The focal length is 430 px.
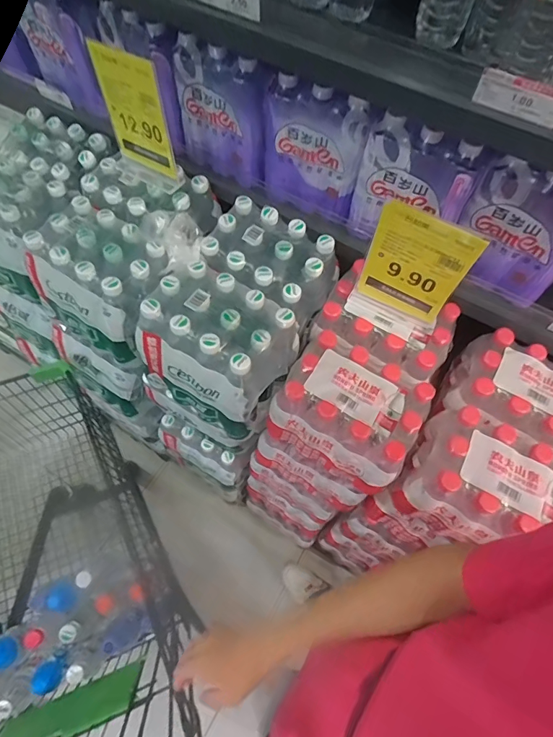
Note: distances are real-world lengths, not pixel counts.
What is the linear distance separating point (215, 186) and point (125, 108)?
0.21 metres

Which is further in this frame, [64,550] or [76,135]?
[64,550]

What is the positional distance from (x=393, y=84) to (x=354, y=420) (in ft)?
1.52

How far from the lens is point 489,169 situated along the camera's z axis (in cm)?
61.6

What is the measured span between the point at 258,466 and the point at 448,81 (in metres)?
0.82

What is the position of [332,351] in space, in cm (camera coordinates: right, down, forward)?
(9.4, -2.9, 71.7)

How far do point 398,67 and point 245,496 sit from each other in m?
1.15

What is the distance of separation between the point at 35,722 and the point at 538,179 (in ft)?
3.93

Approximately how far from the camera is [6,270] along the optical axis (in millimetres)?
893

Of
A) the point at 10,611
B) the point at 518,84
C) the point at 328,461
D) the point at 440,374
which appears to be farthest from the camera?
the point at 10,611

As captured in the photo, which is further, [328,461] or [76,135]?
[76,135]

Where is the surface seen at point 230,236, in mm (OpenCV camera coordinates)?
(-86, -248, 799)

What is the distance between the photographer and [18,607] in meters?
1.02

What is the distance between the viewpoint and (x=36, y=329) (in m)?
1.05

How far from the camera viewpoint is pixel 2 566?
1032mm

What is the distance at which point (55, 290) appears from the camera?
31.61 inches

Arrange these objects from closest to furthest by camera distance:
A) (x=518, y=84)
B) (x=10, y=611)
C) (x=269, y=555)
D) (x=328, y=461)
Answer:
(x=518, y=84)
(x=328, y=461)
(x=10, y=611)
(x=269, y=555)

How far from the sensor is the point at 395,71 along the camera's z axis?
1.736ft

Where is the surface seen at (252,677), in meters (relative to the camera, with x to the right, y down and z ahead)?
(-0.029, 0.377, 0.520)

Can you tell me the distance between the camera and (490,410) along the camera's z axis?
0.71 m

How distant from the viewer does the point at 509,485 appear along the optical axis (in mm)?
630

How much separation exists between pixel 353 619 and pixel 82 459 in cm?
88.1

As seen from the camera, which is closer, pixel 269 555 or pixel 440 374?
pixel 440 374
